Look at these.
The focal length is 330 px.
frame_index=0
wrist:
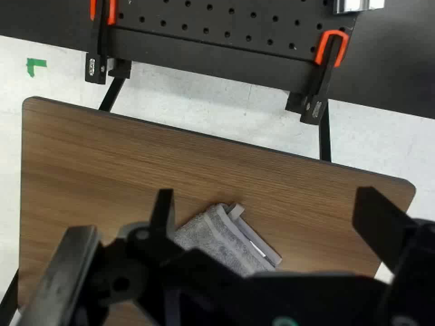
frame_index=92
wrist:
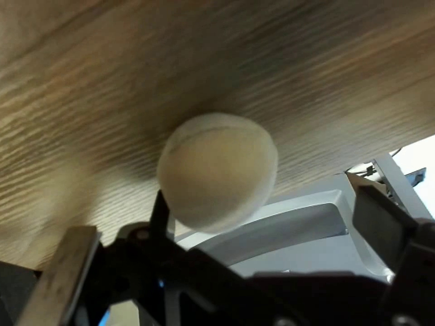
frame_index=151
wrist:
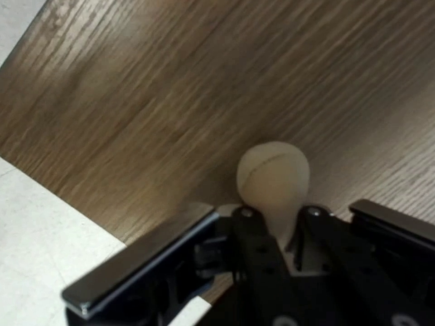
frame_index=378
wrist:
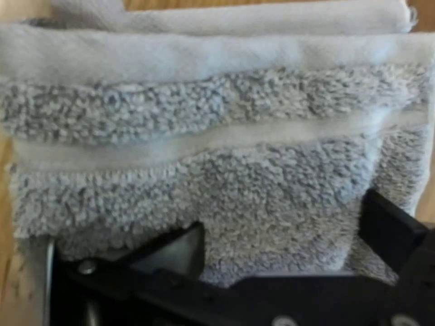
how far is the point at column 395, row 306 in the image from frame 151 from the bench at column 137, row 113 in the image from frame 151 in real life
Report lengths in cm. 12.5 cm
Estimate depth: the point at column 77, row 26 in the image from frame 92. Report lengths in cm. 9.2 cm
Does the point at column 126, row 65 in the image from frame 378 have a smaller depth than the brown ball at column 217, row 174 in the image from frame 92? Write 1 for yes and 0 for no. 1
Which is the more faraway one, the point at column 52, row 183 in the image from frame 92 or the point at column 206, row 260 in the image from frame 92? the point at column 52, row 183 in the image from frame 92
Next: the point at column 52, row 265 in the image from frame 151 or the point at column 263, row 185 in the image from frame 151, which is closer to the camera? the point at column 263, row 185 in the image from frame 151
